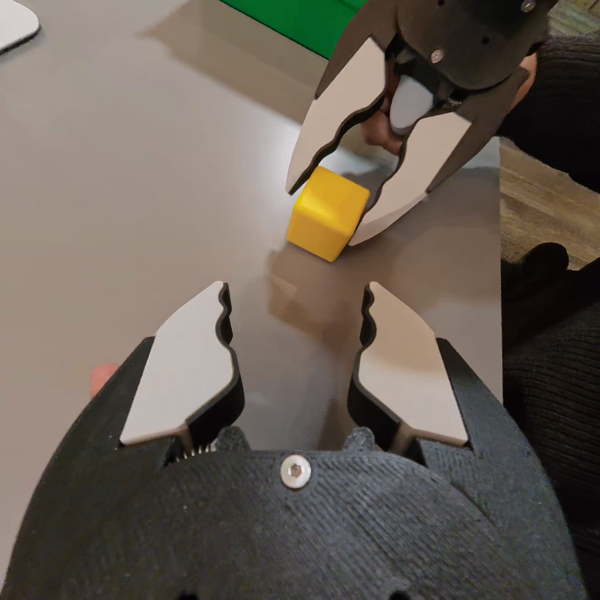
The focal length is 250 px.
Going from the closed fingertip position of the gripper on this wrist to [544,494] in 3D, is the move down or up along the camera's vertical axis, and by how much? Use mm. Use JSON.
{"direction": "down", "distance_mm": 48}

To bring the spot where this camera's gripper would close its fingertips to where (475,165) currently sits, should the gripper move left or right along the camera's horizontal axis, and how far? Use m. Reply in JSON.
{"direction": "right", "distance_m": 0.206}

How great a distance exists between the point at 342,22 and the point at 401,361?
1.213 ft

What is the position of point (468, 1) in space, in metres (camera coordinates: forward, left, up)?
(0.127, -0.085, 0.150)

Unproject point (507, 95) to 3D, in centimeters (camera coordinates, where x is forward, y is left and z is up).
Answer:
(13.5, -11.2, 11.0)

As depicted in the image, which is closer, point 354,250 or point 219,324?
point 219,324

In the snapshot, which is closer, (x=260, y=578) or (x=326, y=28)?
(x=260, y=578)

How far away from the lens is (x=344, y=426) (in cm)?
15.7

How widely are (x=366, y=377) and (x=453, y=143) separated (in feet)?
0.49

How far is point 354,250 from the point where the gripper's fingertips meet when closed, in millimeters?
86

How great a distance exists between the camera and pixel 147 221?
0.18 meters

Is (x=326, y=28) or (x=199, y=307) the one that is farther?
(x=326, y=28)

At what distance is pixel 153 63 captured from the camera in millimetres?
241

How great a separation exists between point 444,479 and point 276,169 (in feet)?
0.78

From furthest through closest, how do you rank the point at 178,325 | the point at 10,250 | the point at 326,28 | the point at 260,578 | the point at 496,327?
the point at 326,28
the point at 496,327
the point at 10,250
the point at 178,325
the point at 260,578

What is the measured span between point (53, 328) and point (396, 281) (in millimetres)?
230

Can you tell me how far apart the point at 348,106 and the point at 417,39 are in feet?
0.14

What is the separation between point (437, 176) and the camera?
0.494ft

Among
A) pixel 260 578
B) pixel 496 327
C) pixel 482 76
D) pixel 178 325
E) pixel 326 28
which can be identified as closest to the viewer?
pixel 260 578

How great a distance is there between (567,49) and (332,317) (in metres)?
0.27

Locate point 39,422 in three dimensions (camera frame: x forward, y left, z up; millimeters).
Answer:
(126, 131, -61)

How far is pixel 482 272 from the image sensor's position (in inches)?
9.13

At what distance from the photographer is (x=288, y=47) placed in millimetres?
301

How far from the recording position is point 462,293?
8.55 inches

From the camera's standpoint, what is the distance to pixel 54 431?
12.6cm

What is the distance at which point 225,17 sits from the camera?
0.30 m

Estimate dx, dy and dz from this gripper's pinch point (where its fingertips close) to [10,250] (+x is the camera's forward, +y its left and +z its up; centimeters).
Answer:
(0.9, 17.4, 2.1)
